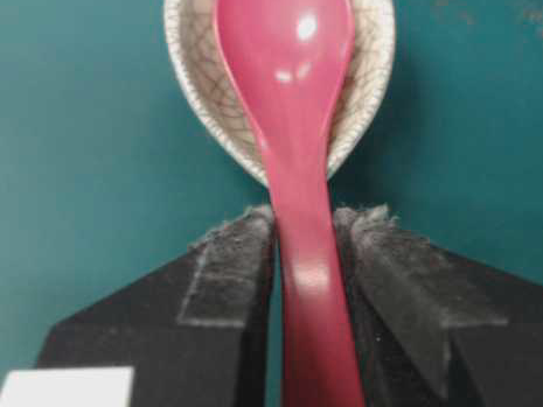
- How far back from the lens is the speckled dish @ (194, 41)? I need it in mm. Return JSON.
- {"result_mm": 206}
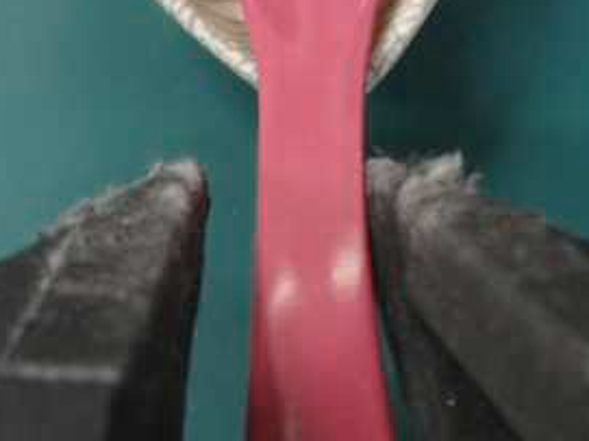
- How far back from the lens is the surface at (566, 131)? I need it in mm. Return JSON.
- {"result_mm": 217}
